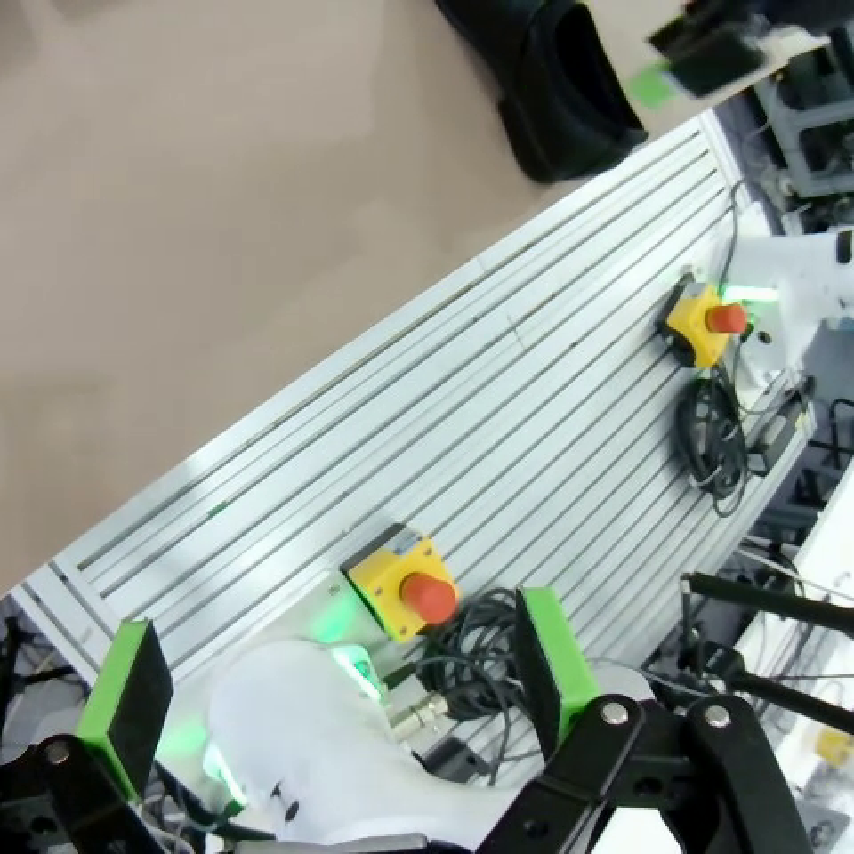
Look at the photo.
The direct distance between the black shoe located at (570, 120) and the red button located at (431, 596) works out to 0.384 m.
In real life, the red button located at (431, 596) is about 0.050 m long.
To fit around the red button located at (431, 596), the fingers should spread 0.036 m.
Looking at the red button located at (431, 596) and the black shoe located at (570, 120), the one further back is the red button.
